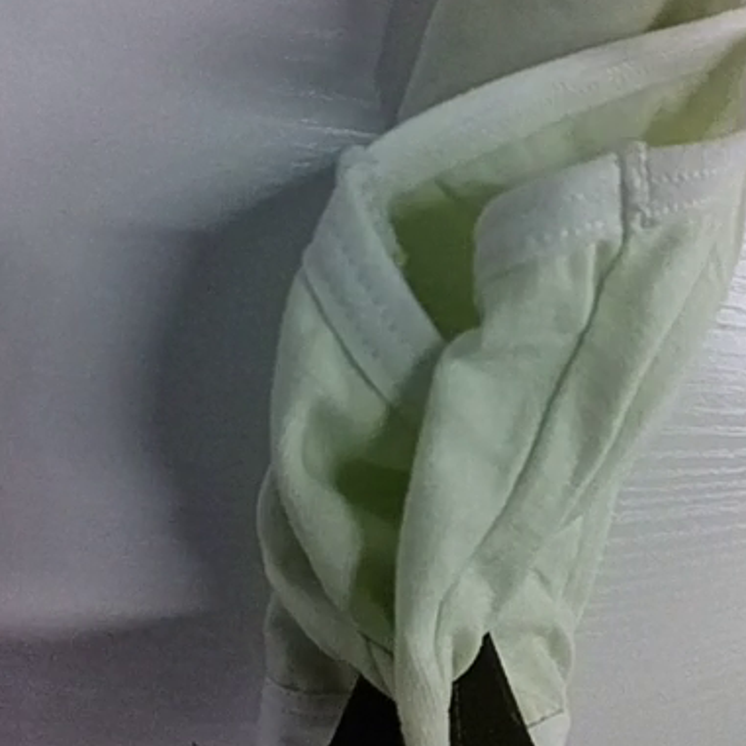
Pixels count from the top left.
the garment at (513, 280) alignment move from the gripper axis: Right 1.0 cm, up 5.4 cm.
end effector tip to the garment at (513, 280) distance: 5.6 cm.
